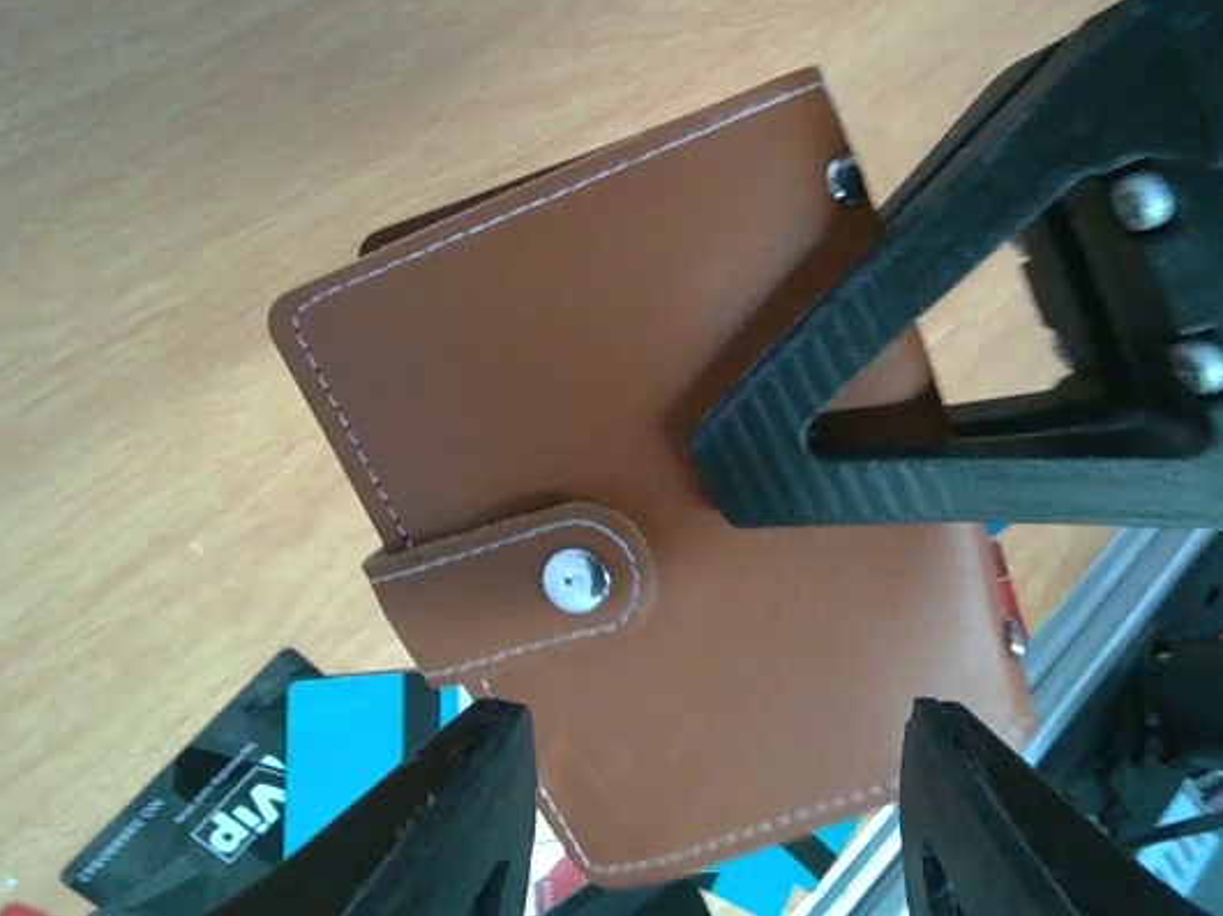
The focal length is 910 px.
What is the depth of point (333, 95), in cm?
31.1
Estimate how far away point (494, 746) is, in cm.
8.4
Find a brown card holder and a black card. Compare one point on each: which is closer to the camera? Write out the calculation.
Brown card holder: at (513, 368), depth ≈ 12.4 cm
Black card: at (204, 822), depth ≈ 27.3 cm
Depths: 12.4 < 27.3
Answer: brown card holder
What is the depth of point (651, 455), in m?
0.13
